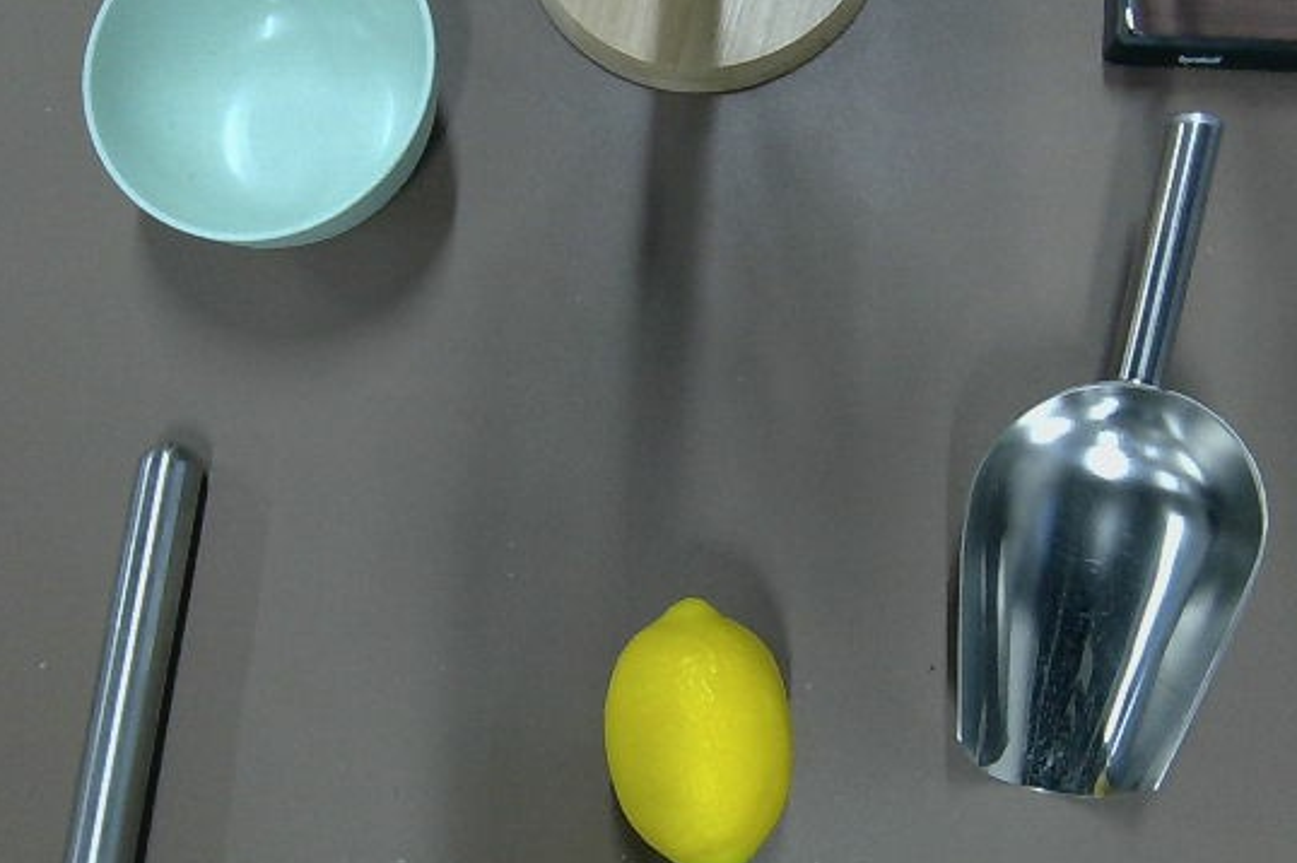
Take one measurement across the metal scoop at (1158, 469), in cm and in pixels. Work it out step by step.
True size ≈ 8.3 cm
Endpoints: (1027, 415), (1263, 513)
Size in pixels = √((1263 - 1027)² + (513 - 415)²) = 256 px
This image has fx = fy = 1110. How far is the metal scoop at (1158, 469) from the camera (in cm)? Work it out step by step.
Distance = focal length · true size / size in pixels = 1110 · 8.3 / 256 = 36.0 cm
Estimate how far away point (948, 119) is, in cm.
44.0
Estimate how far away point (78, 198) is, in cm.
47.2
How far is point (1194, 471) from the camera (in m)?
0.373
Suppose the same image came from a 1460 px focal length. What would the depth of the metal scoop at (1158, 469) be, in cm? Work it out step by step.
Distance = focal length · true size / size in pixels = 1460 · 8.3 / 256 = 47.3 cm
